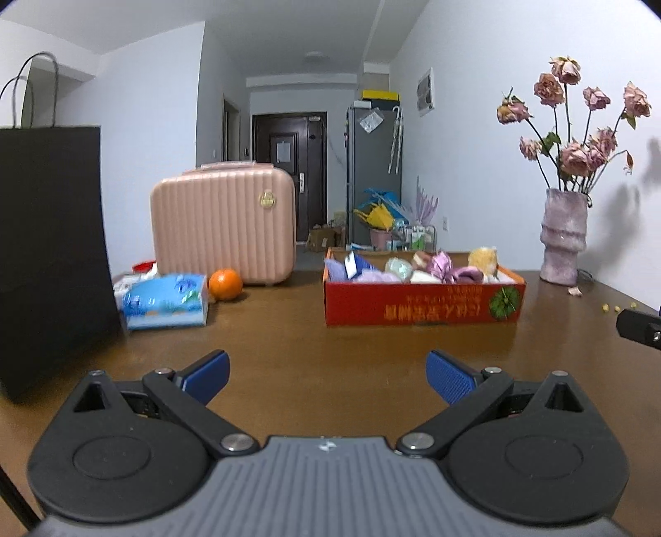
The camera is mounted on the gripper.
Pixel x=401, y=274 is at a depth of 58.6 cm.
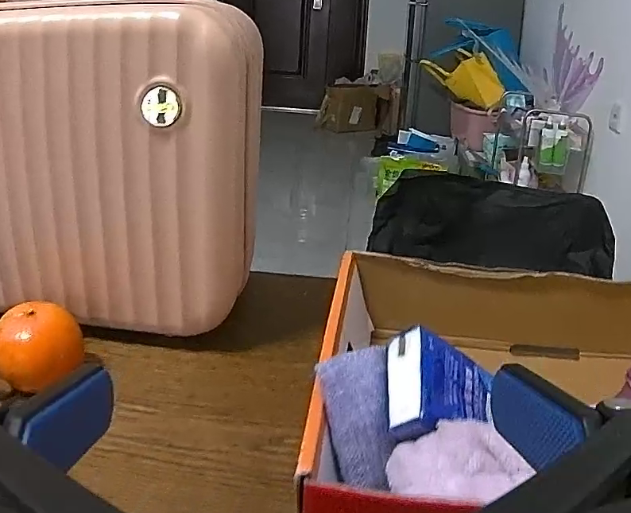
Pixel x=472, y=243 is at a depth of 119.2 cm.
